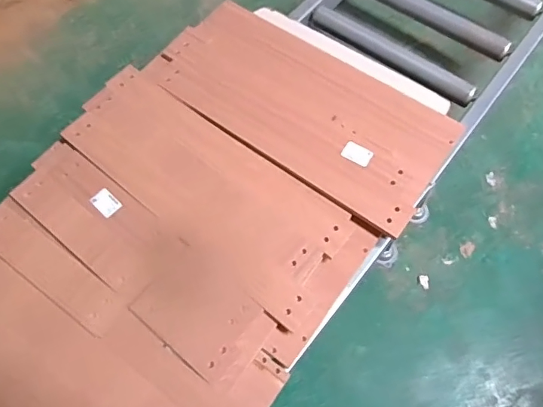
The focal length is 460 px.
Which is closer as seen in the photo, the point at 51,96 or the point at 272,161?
the point at 272,161

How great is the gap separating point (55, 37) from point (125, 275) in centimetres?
116.2

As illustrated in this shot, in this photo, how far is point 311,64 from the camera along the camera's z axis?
116.0 centimetres

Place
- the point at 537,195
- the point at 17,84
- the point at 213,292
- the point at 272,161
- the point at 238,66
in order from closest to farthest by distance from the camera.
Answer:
the point at 213,292
the point at 272,161
the point at 238,66
the point at 537,195
the point at 17,84

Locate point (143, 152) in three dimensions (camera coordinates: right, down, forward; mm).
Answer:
(-288, -116, 1052)

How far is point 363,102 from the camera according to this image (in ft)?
3.645

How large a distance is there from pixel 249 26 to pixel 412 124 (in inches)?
19.65

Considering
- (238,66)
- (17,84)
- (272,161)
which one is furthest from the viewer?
(17,84)

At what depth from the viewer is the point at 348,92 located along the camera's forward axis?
1.126m

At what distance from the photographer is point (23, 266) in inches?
36.94

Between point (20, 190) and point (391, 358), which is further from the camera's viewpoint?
point (391, 358)

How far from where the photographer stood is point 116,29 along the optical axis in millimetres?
1709

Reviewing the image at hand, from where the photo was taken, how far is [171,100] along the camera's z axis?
1113mm

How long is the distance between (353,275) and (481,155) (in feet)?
2.493

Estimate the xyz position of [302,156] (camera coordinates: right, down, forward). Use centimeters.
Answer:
(6.9, -10.5, 102.6)

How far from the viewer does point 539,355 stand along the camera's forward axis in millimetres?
1217

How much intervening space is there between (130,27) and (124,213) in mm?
1000

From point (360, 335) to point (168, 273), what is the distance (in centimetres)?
58.3

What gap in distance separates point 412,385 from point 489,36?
96.5cm

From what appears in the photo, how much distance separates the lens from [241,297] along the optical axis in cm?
90.9

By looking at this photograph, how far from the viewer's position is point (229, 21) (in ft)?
3.984

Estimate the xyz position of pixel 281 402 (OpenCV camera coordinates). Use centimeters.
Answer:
(2.7, 49.8, 117.0)

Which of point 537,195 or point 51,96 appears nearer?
point 537,195
